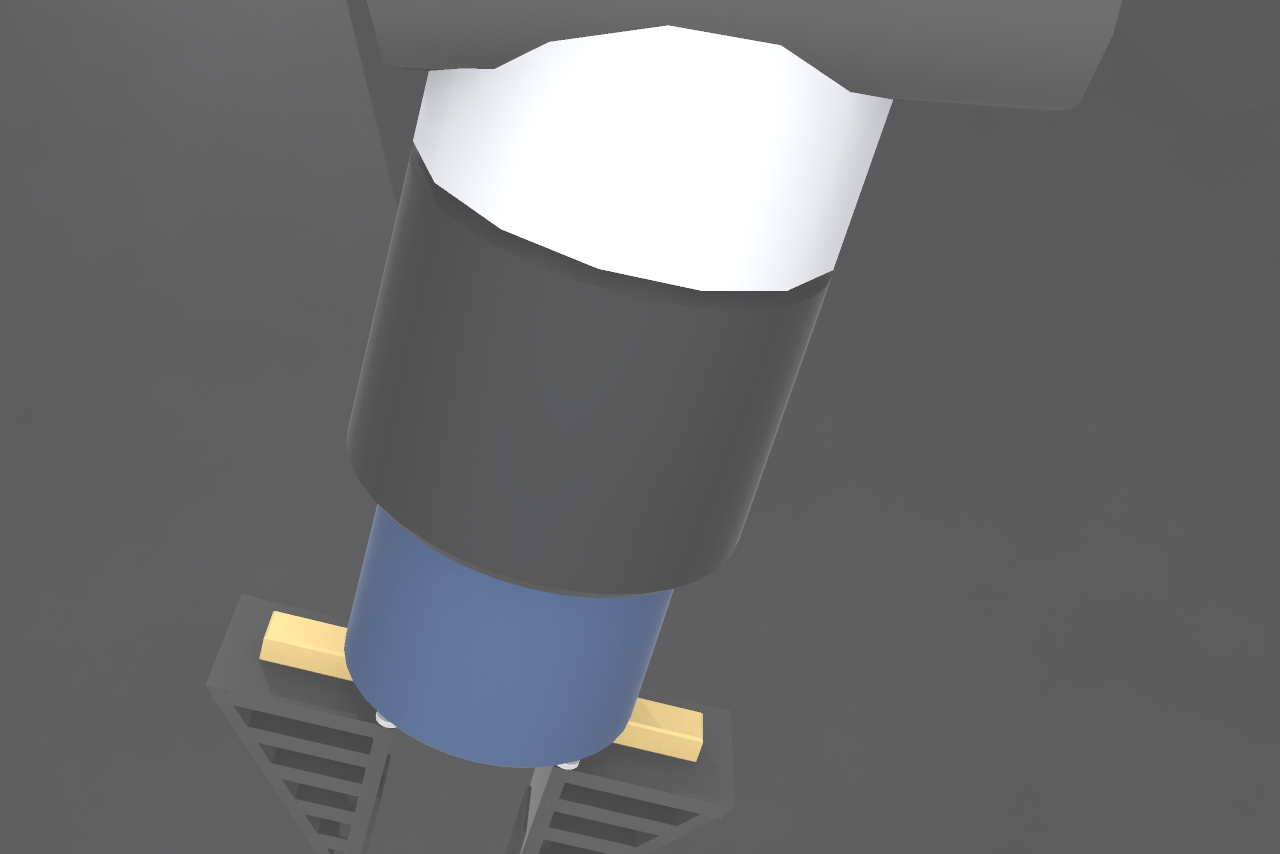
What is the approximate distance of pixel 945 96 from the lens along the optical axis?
27.5 cm

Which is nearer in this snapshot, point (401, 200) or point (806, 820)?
point (401, 200)

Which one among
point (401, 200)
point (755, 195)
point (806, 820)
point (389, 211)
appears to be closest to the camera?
point (755, 195)

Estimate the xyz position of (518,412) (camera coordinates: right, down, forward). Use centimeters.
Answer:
(-1.9, -0.2, 29.2)

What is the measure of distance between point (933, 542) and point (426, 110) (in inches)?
16.35

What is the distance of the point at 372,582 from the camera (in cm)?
33.6

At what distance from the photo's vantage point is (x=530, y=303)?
0.932 feet

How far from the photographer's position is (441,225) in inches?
11.45

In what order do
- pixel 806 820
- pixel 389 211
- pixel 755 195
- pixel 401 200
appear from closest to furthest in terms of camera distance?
1. pixel 755 195
2. pixel 401 200
3. pixel 806 820
4. pixel 389 211

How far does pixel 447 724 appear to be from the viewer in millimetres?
331

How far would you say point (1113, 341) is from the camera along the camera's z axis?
722 mm

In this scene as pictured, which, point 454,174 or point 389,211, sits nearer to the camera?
point 454,174

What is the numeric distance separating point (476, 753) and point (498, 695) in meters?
0.014

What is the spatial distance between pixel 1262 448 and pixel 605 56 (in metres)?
0.500

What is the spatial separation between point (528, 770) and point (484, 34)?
0.404 m

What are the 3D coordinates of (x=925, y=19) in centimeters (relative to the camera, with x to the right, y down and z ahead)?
(4.0, -5.7, 25.5)

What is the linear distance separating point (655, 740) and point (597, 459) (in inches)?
3.43

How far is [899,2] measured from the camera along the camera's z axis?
0.253 m

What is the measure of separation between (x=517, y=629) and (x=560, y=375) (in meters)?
0.055

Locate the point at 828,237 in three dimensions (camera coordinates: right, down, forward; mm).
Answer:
(30, -31, 296)

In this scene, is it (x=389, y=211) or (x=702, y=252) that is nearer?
(x=702, y=252)

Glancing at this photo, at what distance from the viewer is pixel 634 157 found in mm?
271

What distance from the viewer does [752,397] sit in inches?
11.88
